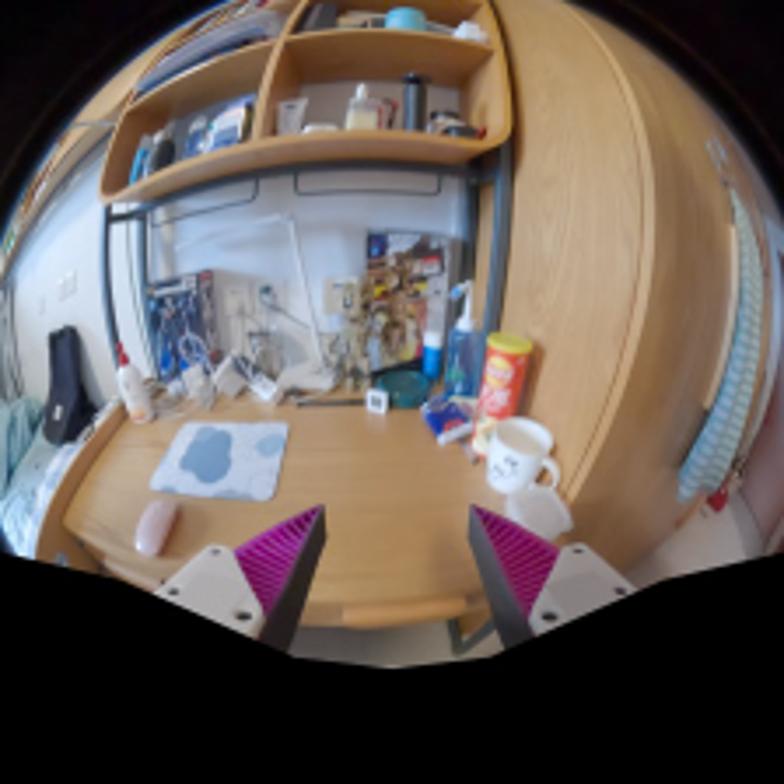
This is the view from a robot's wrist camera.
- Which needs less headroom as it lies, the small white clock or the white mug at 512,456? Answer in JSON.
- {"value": "small white clock"}
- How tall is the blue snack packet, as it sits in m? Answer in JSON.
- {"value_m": 0.019}
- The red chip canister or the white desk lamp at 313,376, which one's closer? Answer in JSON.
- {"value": "red chip canister"}
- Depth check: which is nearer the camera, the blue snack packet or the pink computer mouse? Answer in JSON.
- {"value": "pink computer mouse"}
